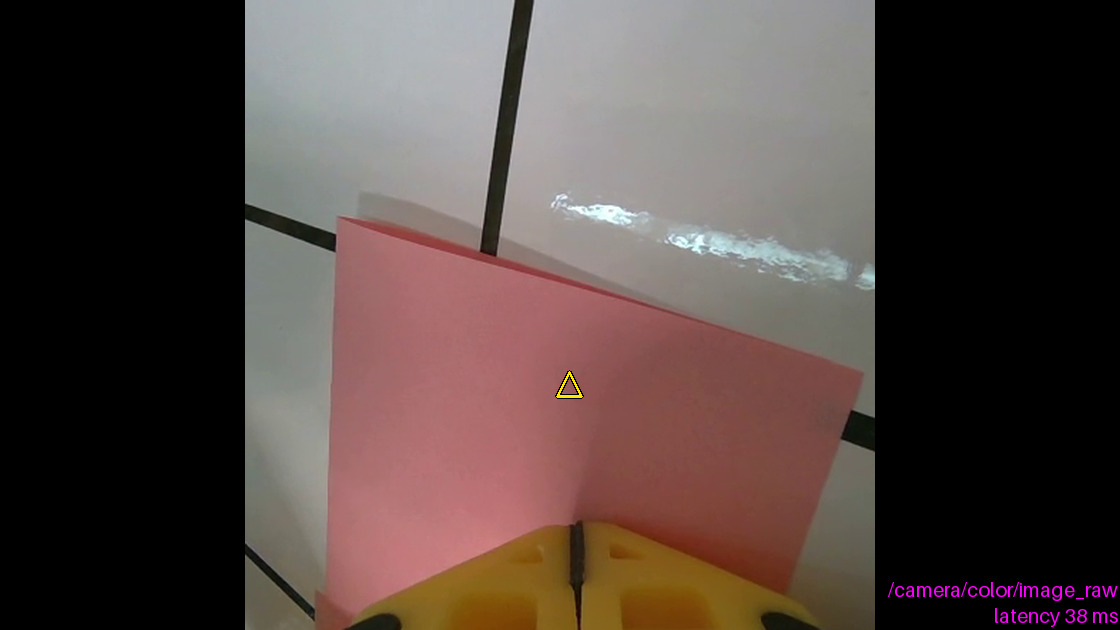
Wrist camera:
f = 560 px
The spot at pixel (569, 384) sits 29 mm from the gripper's fingertips.
